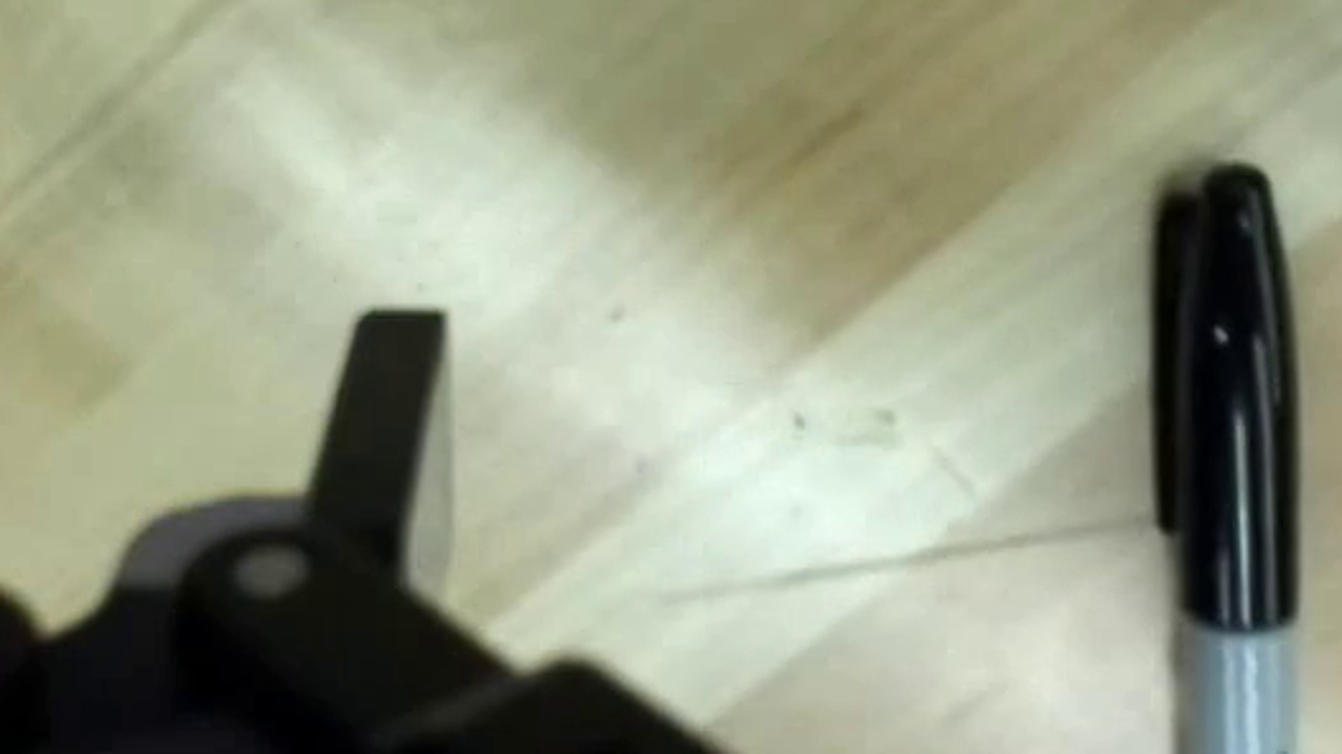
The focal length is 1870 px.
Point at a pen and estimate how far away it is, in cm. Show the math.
Location: (1226, 393)
Opposite edges: (1156, 495), (1294, 490)
Size in the image = sqrt((1294 - 1156)^2 + (495 - 490)^2) = 138 px
Real size: about 1.5 cm
Depth = focal length * real size / size in the image = 1870 * 1.5 / 138 = 20.3 cm
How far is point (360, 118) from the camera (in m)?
0.232
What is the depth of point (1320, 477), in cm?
21.5
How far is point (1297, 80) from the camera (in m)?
0.207
